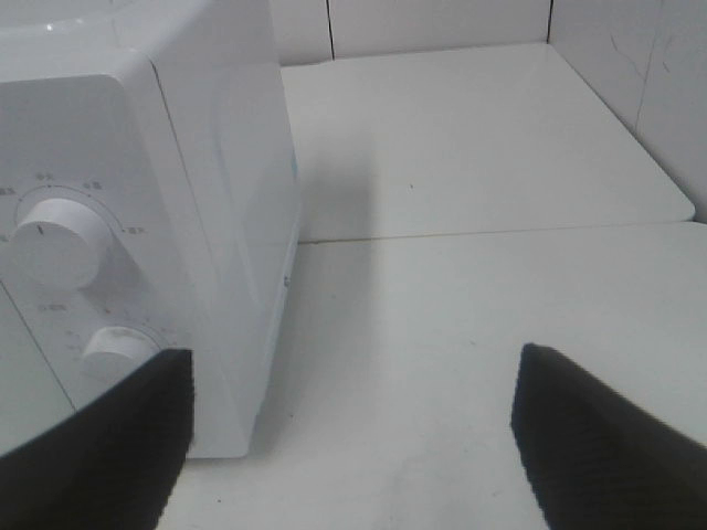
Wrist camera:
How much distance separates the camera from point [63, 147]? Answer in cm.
22.6 cm.
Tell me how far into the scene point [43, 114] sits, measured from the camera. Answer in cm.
21.8 cm.
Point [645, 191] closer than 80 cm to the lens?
Yes.
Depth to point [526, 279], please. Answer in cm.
47.8 cm.
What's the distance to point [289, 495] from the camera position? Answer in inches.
13.1 in.
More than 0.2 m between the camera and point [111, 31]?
Yes.
